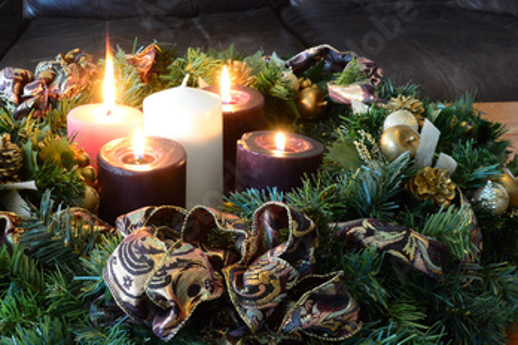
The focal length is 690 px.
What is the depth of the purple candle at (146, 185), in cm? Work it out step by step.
Endpoints: (97, 180), (186, 180)
True size ≈ 8.5 cm
Apparent size = 186 - 97 = 89 px
Distance from the camera = focal length * true size / apparent size = 690 * 8.5 / 89 = 65.9 cm
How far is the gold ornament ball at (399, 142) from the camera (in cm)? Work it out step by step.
Endpoints: (379, 142), (419, 142)
True size ≈ 3.8 cm
Apparent size = 419 - 379 = 40 px
Distance from the camera = focal length * true size / apparent size = 690 * 3.8 / 40 = 65.5 cm
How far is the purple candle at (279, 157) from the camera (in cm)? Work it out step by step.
Endpoints: (236, 161), (322, 161)
True size ≈ 8.6 cm
Apparent size = 322 - 236 = 86 px
Distance from the camera = focal length * true size / apparent size = 690 * 8.6 / 86 = 69.0 cm
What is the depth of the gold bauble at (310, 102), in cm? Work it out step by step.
Endpoints: (312, 84), (312, 119)
True size ≈ 4.8 cm
Apparent size = 119 - 84 = 35 px
Distance from the camera = focal length * true size / apparent size = 690 * 4.8 / 35 = 94.6 cm
